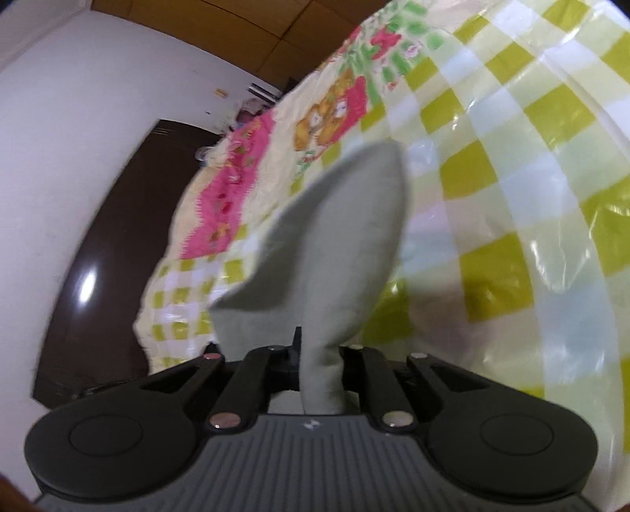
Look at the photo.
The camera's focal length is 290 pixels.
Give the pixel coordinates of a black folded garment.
I can't find the black folded garment in this picture.
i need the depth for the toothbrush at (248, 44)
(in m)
This image doesn't seem to have a toothbrush in it.
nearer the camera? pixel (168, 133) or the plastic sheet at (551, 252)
the plastic sheet at (551, 252)
